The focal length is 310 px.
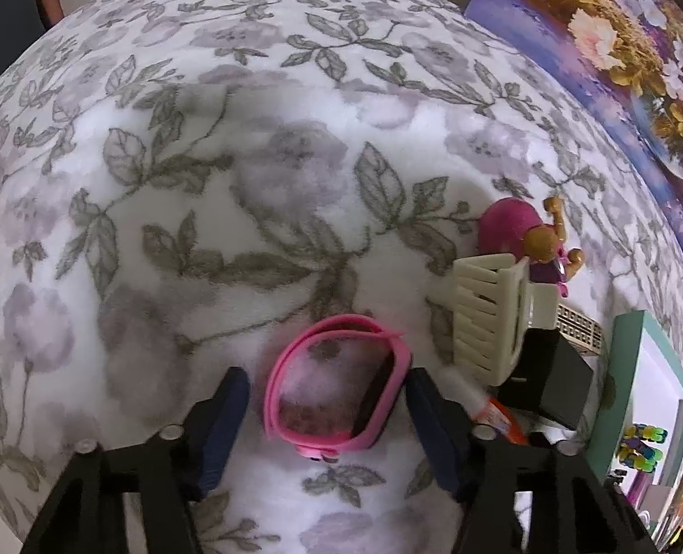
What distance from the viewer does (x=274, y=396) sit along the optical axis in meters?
0.113

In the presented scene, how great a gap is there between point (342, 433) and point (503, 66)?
34.8 cm

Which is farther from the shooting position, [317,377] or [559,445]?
[317,377]

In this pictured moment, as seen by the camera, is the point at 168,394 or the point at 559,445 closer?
the point at 559,445

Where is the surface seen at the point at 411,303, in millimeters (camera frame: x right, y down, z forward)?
(33, 12, 140)

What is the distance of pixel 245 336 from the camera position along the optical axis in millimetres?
122

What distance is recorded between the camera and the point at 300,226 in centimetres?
13.9

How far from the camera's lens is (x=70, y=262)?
112mm

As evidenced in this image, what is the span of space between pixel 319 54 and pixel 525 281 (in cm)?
19.7

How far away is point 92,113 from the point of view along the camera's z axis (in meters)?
0.134

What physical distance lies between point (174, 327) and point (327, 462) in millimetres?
89

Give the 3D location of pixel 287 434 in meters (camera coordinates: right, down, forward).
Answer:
(-0.021, 0.062, 0.108)

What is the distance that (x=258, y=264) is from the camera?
0.131m

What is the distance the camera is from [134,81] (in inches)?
5.75

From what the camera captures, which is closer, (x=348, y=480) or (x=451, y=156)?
(x=348, y=480)

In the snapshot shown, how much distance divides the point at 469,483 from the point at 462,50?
0.325 m

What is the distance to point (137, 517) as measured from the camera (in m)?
0.087

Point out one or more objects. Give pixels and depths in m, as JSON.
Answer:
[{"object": "pink wristband", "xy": [338, 391], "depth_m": 0.124}]
